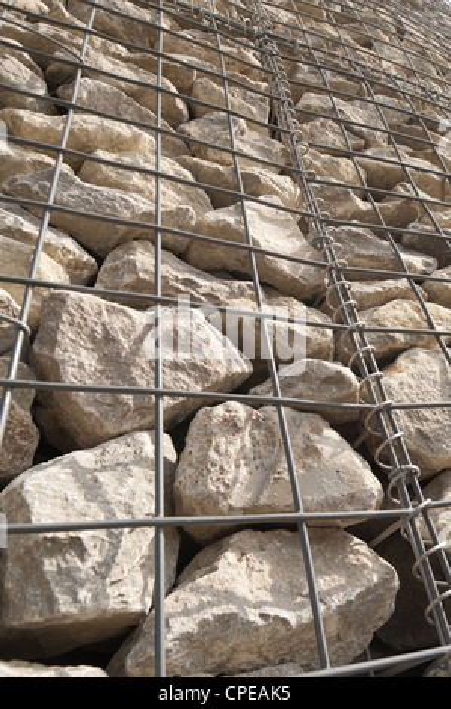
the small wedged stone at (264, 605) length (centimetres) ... 17.5
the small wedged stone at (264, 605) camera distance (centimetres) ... 39.9
